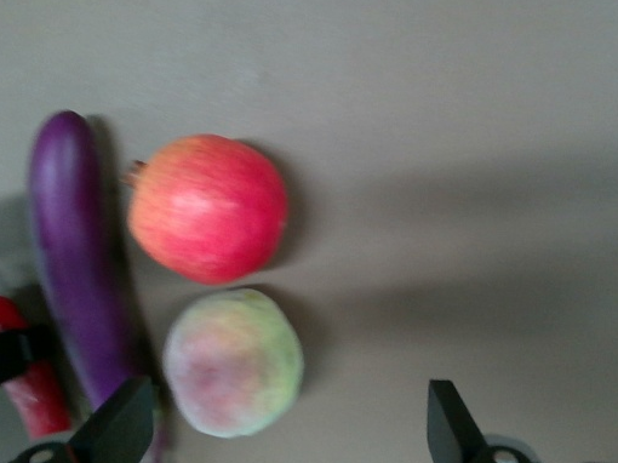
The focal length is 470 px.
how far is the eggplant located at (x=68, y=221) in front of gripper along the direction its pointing Around 10.4cm.
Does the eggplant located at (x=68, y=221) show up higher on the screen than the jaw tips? Yes.
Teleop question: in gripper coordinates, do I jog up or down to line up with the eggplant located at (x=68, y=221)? Up.
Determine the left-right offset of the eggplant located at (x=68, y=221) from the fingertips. 13.2cm to the left.
